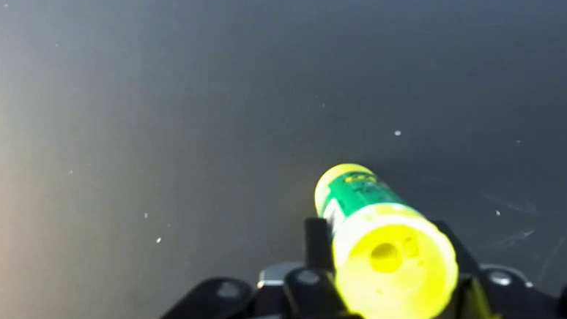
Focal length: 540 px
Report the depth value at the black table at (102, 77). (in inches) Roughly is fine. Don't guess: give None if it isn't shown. 10
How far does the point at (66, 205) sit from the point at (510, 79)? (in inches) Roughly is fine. 8
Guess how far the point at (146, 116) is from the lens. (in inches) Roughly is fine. 10
